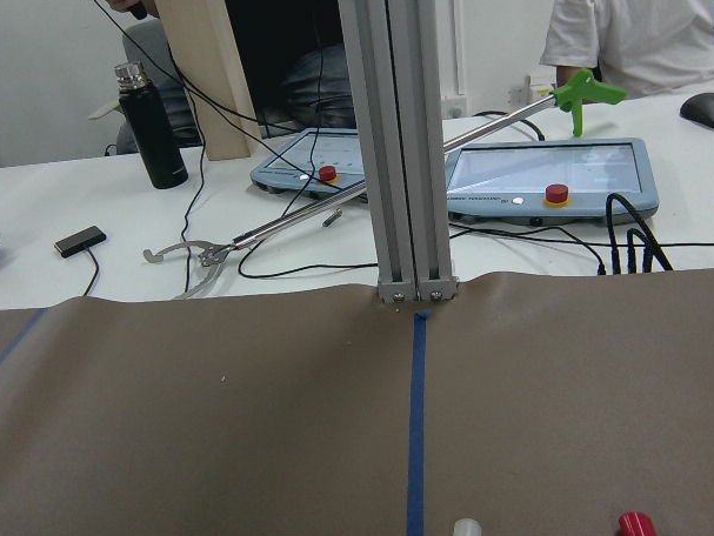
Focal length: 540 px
pixel (142, 315)-pixel (360, 428) closer to camera - Pixel (360, 428)
closer to camera (pixel (664, 430) vs pixel (324, 325)) - Pixel (664, 430)
pixel (87, 444) camera distance - 41 cm
pixel (613, 516) depth estimate - 31 cm
pixel (422, 76) camera depth - 38 cm
